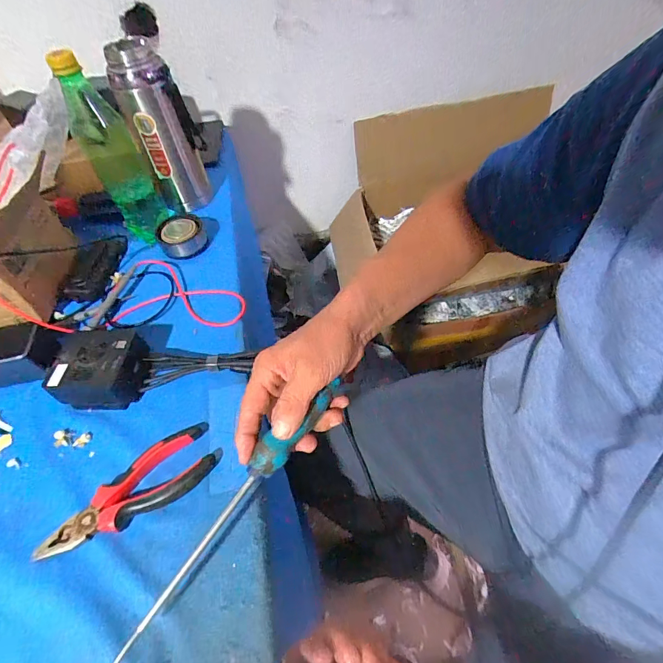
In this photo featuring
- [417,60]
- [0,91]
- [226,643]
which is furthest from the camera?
[417,60]

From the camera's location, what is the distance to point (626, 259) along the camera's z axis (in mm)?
242

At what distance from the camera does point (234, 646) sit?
0.29m

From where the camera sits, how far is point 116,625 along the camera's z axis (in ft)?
0.99

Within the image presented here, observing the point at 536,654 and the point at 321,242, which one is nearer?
the point at 536,654

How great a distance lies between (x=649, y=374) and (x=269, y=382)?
262mm

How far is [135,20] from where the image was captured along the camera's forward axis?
722 millimetres

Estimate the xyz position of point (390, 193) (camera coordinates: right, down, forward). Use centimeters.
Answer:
(15.9, -37.1, 103.6)

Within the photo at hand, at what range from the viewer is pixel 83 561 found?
33.0 centimetres

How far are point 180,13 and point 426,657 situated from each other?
1261 millimetres

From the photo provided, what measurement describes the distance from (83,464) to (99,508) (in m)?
0.07

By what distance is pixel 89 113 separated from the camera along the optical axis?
1.514ft

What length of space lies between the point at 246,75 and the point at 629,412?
921 millimetres

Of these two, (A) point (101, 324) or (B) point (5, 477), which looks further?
(A) point (101, 324)

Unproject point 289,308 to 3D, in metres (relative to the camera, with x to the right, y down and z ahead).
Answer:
(-0.112, -0.062, 1.022)

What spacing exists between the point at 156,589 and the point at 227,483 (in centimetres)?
9.4

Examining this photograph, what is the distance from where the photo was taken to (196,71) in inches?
32.63

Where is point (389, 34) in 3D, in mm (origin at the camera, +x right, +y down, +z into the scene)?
(116, -597, 774)

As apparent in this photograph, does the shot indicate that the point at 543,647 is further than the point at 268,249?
No

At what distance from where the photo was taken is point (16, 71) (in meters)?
0.72

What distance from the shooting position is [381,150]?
93.4 cm

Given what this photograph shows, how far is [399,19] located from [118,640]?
1.04m

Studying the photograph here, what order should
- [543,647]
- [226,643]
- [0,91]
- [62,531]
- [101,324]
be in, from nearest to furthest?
[226,643], [62,531], [543,647], [101,324], [0,91]
